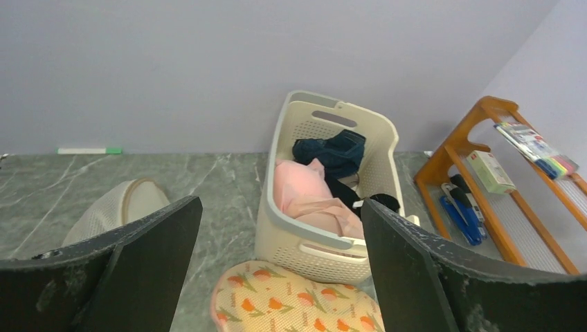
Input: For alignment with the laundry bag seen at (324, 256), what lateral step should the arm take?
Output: Right 5.8 centimetres.
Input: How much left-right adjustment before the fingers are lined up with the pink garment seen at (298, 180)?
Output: Right 1.5 centimetres.
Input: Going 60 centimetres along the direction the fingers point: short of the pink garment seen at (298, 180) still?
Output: No.
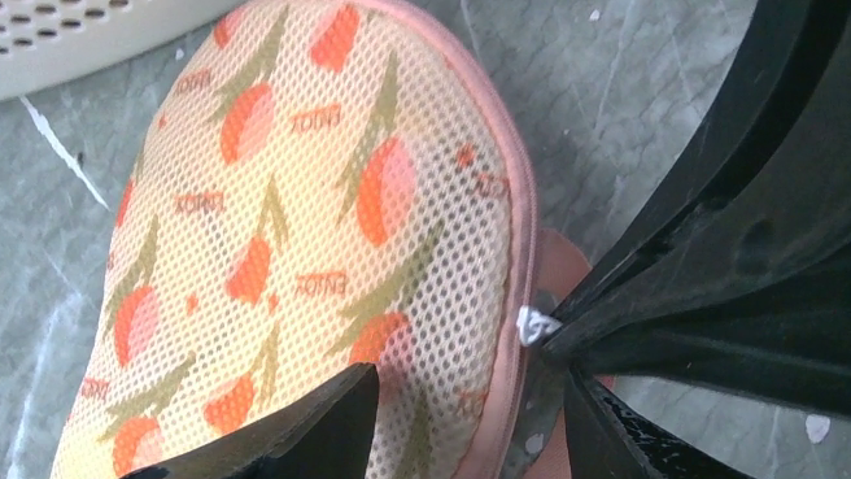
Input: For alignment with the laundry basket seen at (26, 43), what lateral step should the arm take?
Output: Left 17.2 centimetres.
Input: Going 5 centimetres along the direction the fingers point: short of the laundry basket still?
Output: Yes.
